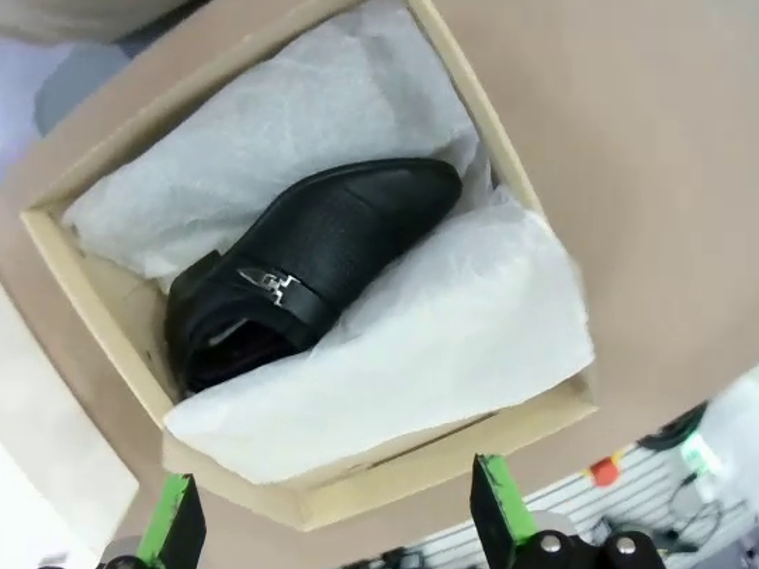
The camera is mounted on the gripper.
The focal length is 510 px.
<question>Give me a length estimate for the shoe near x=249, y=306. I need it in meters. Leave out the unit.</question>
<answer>0.273</answer>
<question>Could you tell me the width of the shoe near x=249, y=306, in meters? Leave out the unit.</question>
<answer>0.095</answer>
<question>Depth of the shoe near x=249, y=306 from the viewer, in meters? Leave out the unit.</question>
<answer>0.372</answer>
